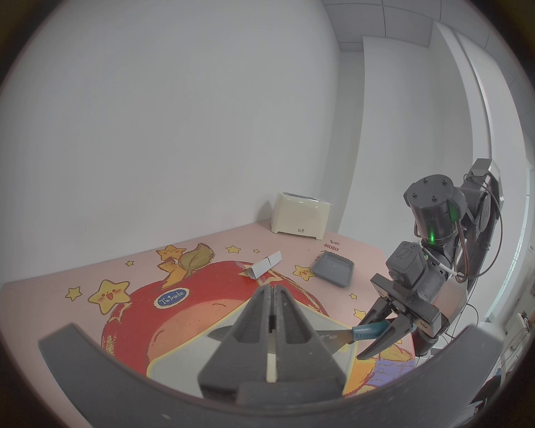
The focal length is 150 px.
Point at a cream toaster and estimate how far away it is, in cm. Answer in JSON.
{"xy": [301, 215], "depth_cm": 56.6}
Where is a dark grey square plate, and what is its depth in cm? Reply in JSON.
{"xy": [332, 268], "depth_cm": 38.1}
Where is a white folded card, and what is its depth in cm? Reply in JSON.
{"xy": [265, 264], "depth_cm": 32.7}
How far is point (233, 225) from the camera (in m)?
0.550
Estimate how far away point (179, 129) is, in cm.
28.1
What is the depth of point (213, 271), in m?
0.294
